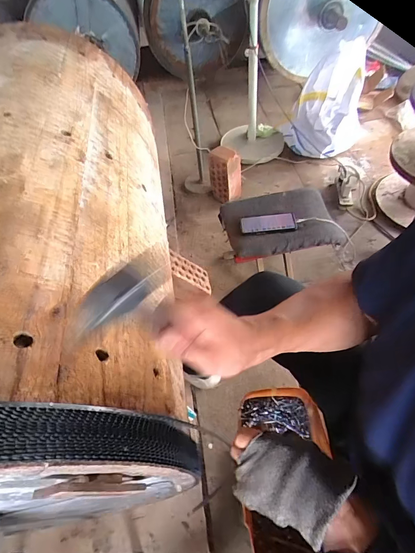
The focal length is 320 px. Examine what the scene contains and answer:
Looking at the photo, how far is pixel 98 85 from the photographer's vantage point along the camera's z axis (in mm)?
772

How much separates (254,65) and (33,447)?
187.3 centimetres

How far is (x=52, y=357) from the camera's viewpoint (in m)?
0.325

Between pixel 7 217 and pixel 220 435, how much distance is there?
0.735 metres

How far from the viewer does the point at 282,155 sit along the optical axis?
5.176 ft

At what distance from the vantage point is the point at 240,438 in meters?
0.370

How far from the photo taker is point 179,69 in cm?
189.0

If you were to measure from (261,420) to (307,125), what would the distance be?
4.824 feet

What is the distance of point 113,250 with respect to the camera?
479 millimetres

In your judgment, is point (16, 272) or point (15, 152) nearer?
point (16, 272)

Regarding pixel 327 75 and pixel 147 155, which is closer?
pixel 147 155

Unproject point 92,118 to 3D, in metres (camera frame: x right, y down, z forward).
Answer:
(-0.237, -0.325, 0.658)

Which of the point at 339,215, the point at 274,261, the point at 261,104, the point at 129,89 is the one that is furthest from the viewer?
the point at 261,104

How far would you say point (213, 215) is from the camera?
1432 millimetres

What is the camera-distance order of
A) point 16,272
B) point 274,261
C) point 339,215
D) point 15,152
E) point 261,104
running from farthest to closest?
point 261,104
point 339,215
point 274,261
point 15,152
point 16,272

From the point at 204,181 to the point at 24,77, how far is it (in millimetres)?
876

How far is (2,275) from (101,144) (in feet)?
1.236

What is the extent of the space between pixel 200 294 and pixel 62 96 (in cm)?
64.7

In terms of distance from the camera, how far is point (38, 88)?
62.9cm

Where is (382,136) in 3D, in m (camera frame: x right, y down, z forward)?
(0.867, -0.694, 1.593)

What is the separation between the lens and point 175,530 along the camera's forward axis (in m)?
0.762

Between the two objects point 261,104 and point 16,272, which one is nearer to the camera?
point 16,272

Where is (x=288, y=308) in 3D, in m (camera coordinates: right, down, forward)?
(0.104, 0.041, 0.415)
